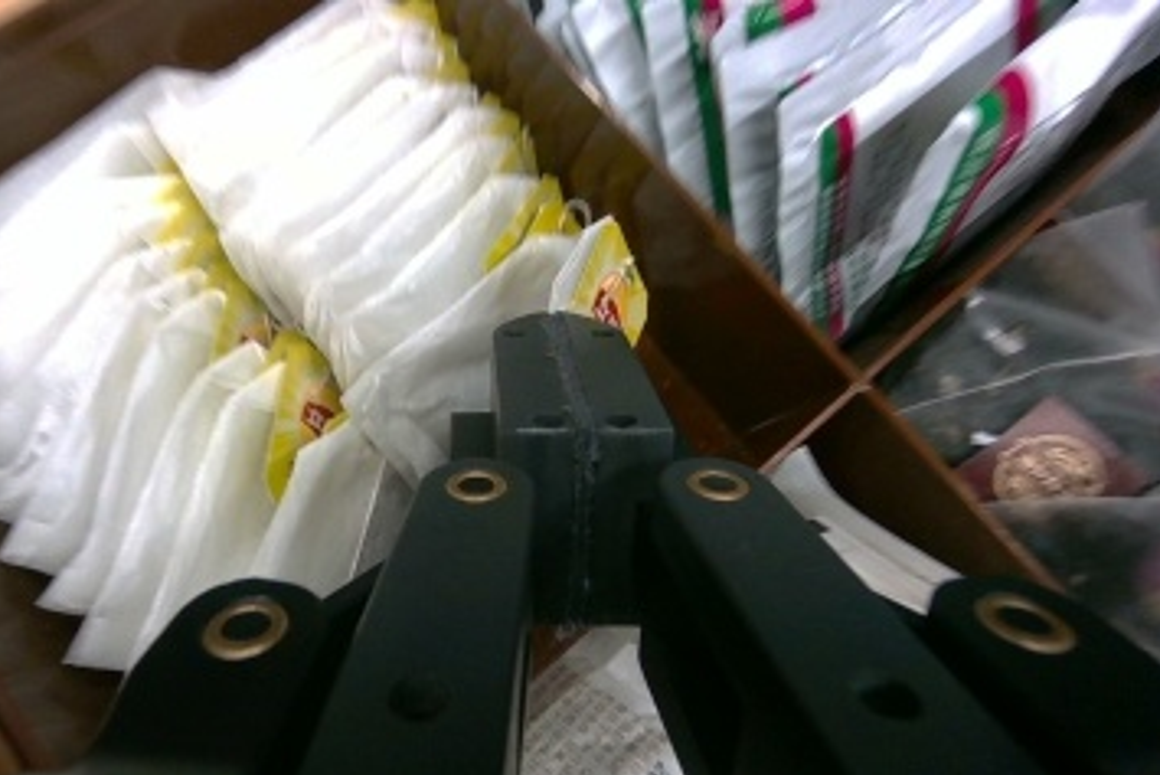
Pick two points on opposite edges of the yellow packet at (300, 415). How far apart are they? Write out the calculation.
Physical size: about 1.1 cm
Endpoints: (277, 415), (336, 416)
Apparent size = sqrt((336 - 277)^2 + (416 - 415)^2) = 59 px
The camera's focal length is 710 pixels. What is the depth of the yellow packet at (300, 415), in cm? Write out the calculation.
Depth = focal length * physical size / apparent size = 710 * 1.1 / 59 = 13.2 cm
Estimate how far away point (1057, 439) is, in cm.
11.8
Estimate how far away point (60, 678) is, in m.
0.104
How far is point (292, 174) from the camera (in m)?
0.128
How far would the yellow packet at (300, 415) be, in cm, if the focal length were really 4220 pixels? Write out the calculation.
Depth = focal length * physical size / apparent size = 4220 * 1.1 / 59 = 78.7 cm
